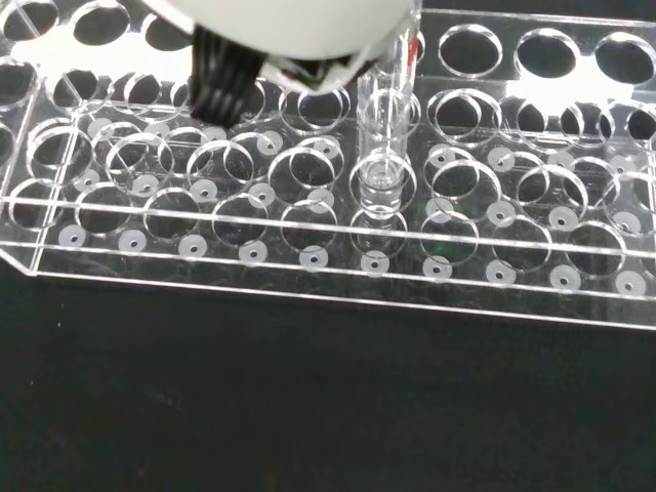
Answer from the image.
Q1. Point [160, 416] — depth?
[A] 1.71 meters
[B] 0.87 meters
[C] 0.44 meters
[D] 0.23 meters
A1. [D]

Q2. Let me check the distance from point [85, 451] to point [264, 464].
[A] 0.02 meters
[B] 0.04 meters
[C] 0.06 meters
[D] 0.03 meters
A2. [C]

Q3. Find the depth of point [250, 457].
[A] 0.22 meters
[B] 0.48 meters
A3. [A]

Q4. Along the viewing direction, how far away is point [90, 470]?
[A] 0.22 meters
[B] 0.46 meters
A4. [A]

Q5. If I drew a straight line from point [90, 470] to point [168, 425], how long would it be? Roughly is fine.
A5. 0.03 meters.

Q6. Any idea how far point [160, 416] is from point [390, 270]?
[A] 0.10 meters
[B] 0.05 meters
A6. [A]

